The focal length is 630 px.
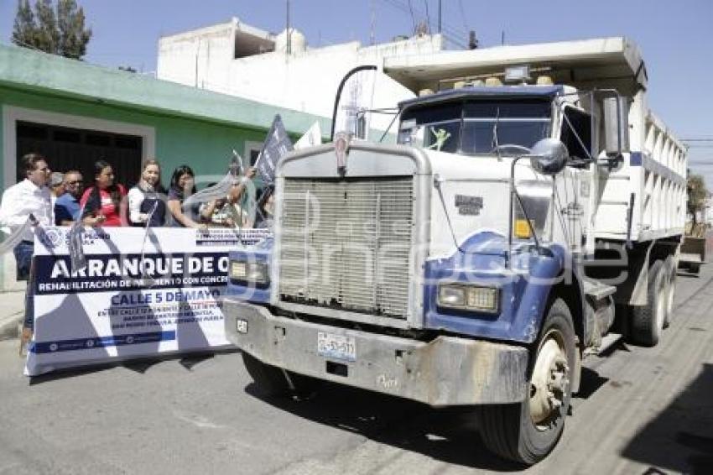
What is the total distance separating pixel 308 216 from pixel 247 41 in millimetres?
30224

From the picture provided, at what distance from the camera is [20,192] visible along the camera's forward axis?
6191 millimetres

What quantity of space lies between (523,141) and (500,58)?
1.49 metres

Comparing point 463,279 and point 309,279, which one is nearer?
point 463,279

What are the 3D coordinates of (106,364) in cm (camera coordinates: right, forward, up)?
(-241, 605, -122)

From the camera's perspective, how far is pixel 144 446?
417 centimetres

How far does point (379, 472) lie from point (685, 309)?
951 centimetres

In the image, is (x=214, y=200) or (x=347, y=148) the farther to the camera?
(x=214, y=200)

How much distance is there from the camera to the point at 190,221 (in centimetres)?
696

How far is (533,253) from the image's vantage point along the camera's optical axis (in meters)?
4.06

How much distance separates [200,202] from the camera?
722 cm

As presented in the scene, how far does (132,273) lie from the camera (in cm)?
613

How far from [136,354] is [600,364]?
4.97 metres

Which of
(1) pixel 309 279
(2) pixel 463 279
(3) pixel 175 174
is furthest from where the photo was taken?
(3) pixel 175 174

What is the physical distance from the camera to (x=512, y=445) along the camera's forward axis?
4.06 m

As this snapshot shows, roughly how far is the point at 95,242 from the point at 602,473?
4666 millimetres

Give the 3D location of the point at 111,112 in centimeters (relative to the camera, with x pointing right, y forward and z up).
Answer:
(-413, 1060, 211)

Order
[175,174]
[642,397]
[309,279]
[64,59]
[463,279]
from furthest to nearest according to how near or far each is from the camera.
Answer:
[64,59]
[175,174]
[642,397]
[309,279]
[463,279]

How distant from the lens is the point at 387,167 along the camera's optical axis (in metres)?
4.23

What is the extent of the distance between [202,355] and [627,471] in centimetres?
423

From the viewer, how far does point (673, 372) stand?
269 inches

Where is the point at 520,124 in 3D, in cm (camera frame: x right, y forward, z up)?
(140, 538, 96)

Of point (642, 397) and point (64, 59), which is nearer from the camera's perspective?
point (642, 397)
